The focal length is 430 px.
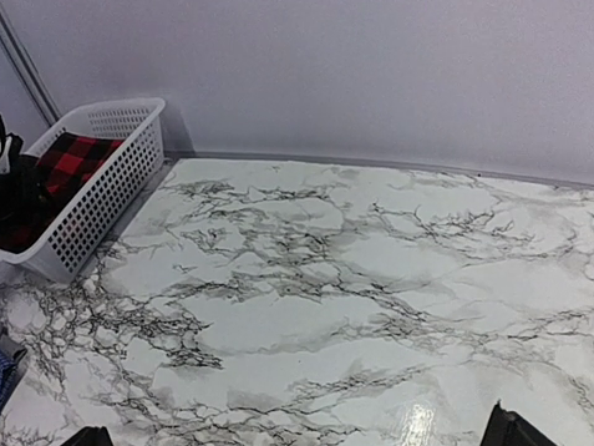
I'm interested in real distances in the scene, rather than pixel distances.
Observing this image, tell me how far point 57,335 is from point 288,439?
1.099ft

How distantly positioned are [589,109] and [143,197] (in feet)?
2.09

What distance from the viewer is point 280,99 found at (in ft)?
1.91

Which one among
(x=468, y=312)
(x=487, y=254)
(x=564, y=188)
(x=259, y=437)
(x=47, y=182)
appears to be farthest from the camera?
(x=47, y=182)

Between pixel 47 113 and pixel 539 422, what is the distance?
3.199 ft

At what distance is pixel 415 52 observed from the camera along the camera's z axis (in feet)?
1.51

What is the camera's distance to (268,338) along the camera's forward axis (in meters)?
0.42

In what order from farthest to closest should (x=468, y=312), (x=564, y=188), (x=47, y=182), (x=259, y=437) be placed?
(x=47, y=182) → (x=564, y=188) → (x=468, y=312) → (x=259, y=437)

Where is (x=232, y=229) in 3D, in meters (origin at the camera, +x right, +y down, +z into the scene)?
(-0.083, 0.009, 0.547)

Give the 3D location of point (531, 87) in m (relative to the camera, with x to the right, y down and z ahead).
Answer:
(0.269, -0.157, 0.428)

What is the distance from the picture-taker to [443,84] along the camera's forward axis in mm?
474

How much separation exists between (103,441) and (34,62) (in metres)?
0.87

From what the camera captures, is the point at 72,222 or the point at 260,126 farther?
the point at 260,126

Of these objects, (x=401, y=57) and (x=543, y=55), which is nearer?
(x=543, y=55)

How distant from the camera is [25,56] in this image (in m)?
0.70

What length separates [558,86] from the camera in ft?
1.35

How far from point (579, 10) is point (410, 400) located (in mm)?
423

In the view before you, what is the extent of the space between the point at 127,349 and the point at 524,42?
55.9 cm

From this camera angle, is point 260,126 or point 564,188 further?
point 260,126

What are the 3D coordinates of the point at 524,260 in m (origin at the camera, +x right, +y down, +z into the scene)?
(0.244, 0.039, 0.414)

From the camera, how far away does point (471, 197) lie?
0.49 meters

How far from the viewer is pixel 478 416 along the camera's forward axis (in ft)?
1.04

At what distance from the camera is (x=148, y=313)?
1.571ft
